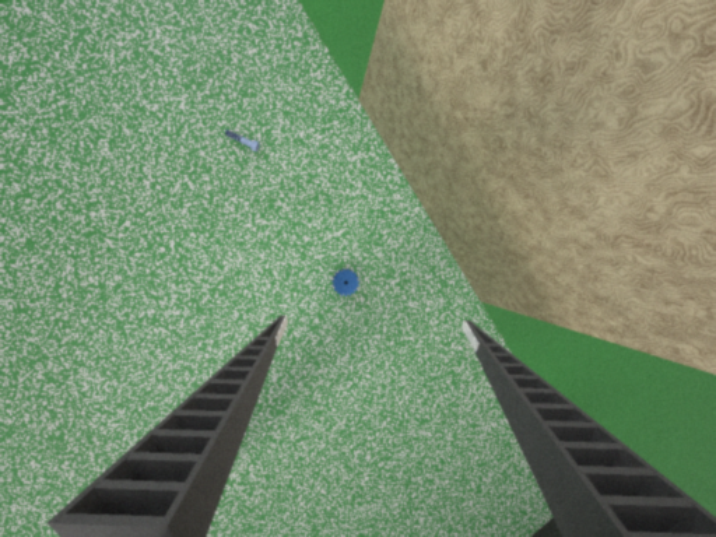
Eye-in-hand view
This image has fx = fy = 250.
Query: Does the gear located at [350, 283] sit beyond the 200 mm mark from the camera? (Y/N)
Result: Y.
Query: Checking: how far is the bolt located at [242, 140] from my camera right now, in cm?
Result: 32.6 cm.
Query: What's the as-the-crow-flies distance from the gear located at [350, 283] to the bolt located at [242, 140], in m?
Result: 0.232 m.
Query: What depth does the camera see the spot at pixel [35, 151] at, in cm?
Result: 30.2 cm.
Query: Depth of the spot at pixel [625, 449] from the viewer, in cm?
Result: 7.9 cm.
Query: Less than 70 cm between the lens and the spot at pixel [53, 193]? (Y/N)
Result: Y.
